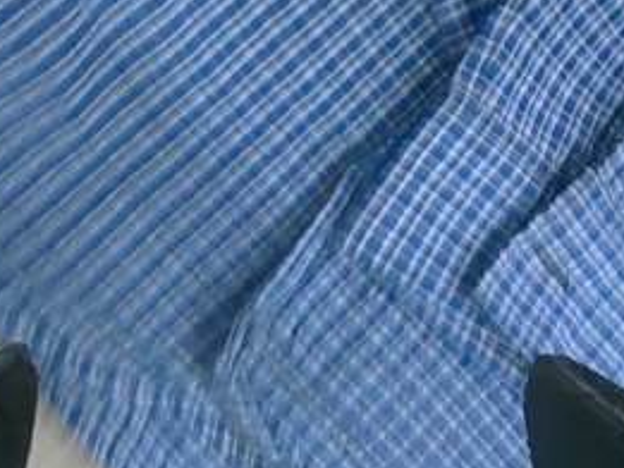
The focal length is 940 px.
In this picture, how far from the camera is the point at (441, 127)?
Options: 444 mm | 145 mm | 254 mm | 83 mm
254 mm
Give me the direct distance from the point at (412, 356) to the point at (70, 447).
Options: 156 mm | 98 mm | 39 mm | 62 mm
98 mm
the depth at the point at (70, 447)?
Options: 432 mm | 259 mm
259 mm
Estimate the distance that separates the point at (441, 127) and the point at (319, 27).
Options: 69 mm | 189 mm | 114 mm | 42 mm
42 mm
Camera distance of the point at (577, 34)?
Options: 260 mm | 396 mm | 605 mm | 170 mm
260 mm
